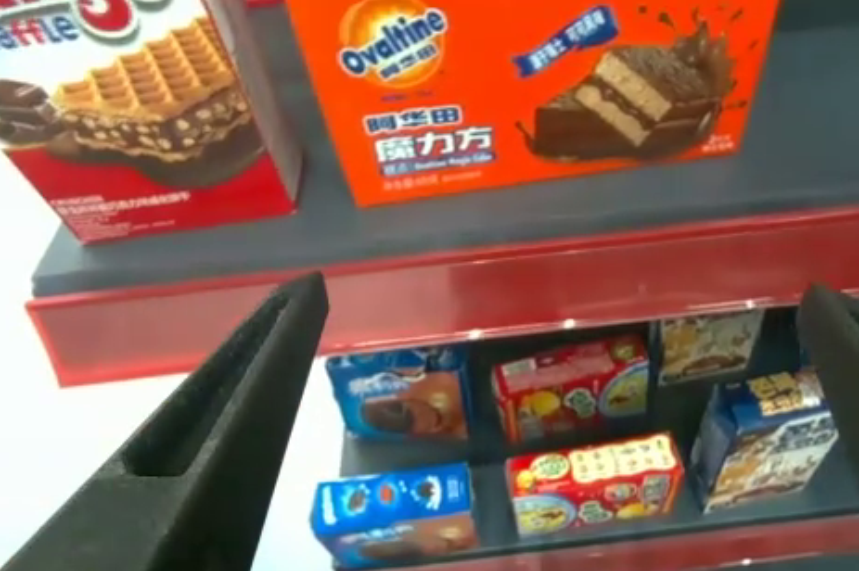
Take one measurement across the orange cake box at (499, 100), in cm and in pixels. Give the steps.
True size ~ 17.4 cm
Endpoints: (320, 100), (750, 100)
Apparent size = 750 - 320 = 430 px
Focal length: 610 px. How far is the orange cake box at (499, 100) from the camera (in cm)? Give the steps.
Depth = focal length * true size / apparent size = 610 * 17.4 / 430 = 24.7 cm
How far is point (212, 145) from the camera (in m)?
0.243
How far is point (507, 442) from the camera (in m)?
0.646
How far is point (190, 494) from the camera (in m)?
0.076
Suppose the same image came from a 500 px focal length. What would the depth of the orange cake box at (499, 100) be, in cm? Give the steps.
Depth = focal length * true size / apparent size = 500 * 17.4 / 430 = 20.2 cm
